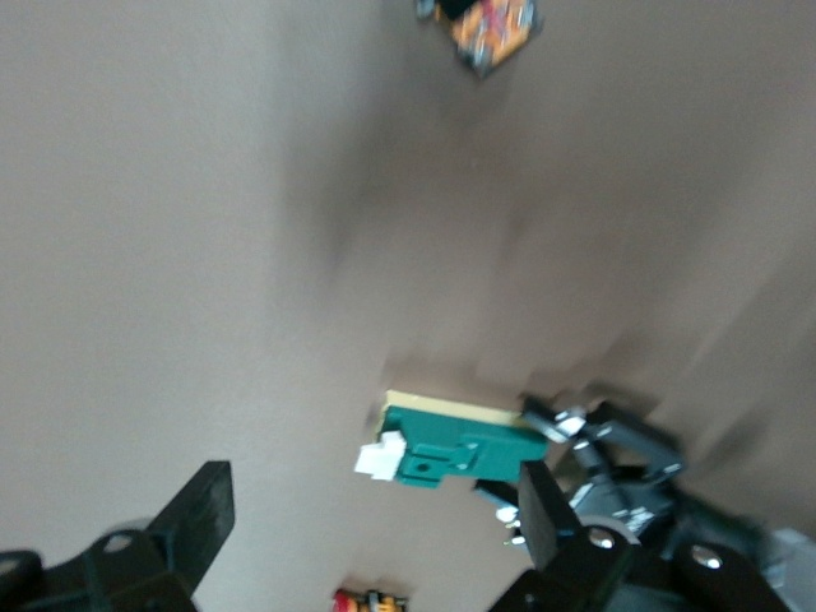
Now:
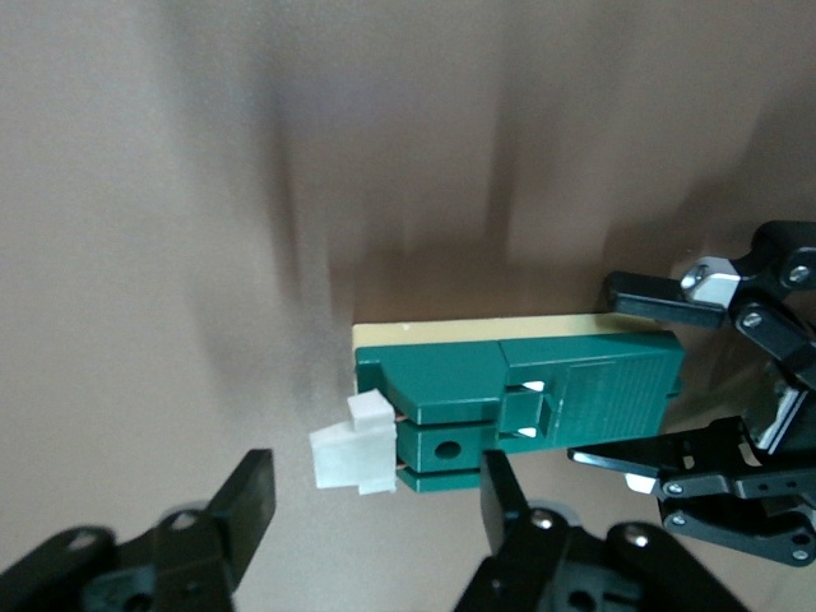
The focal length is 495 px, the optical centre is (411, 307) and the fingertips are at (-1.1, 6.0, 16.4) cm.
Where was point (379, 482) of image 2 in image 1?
[384, 475]
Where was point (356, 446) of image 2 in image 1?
[380, 456]
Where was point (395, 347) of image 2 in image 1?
[409, 410]
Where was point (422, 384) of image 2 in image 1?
[419, 433]
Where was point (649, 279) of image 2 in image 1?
[543, 407]
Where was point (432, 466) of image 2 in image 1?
[412, 473]
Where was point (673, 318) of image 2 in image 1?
[547, 430]
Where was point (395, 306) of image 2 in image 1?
[413, 385]
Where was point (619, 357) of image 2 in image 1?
[515, 442]
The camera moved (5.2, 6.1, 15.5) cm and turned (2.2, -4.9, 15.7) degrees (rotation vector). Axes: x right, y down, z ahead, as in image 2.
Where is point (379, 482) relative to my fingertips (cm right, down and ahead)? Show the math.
Match in image 1: (384, 475)
Lens distortion: small
Corrected for the turn = (384, 475) rotated by (-2.2, 4.9, -15.7) degrees = (476, 492)
Shift in x = 476 − 379 = 97 px
Pixels from centre = 476 − 411 = 65 px
Depth = (focal length × move right − pixels from centre × move ahead) ÷ shift = (495 × 5.2 − 65 × 15.5) ÷ 97 = (2574 − 1007.5) ÷ 97 = 1566.5 ÷ 97 = 16.1 cm
Right of the camera = (x − centre x) × depth ÷ focal length = (379 − 411) × 16.1 ÷ 495 = -1.0 cm
Down from the camera = (y − centre y) × depth ÷ focal length = (482 − 307) × 16.1 ÷ 495 = 5.7 cm
From the fingertips = (right, down, depth) − fingertips = (-1.0, 5.7, 16.1) − (-1.1, 6.0, 16.4) = (0.1, -0.3, -0.3) cm
Between the fingers? yes
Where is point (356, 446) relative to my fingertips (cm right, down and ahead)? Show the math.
Match in image 1: (380, 456)
Lens distortion: small
Corrected for the turn = (380, 456) rotated by (-2.2, 4.9, -15.7) degrees = (466, 474)
Shift in x = 466 − 356 = 110 px
Pixels from centre = 466 − 411 = 55 px
Depth = (focal length × move right − pixels from centre × move ahead) ÷ shift = (495 × 5.2 − 55 × 15.5) ÷ 110 = (2574 − 852.5) ÷ 110 = 1721.5 ÷ 110 = 15.7 cm
Right of the camera = (x − centre x) × depth ÷ focal length = (356 − 411) × 15.7 ÷ 495 = -1.7 cm
Down from the camera = (y − centre y) × depth ÷ focal length = (446 − 307) × 15.7 ÷ 495 = 4.4 cm
From the fingertips = (right, down, depth) − fingertips = (-1.7, 4.4, 15.7) − (-1.1, 6.0, 16.4) = (-0.6, -1.6, -0.7) cm
Between the fingers? maybe
